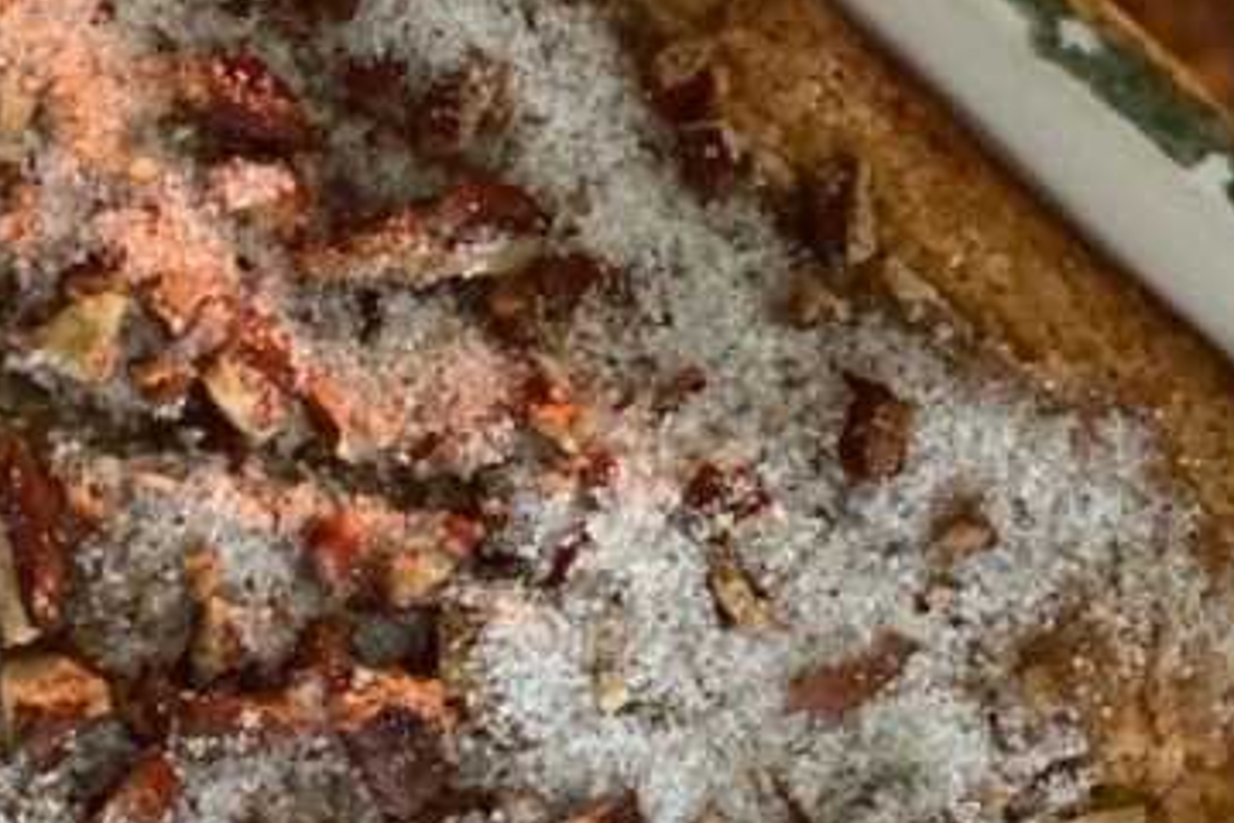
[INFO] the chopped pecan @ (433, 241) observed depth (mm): 452
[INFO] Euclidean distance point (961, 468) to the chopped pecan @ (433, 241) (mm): 53
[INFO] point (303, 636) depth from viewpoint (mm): 450
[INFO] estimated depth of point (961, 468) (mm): 460
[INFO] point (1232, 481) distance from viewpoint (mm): 466
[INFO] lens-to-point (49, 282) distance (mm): 450
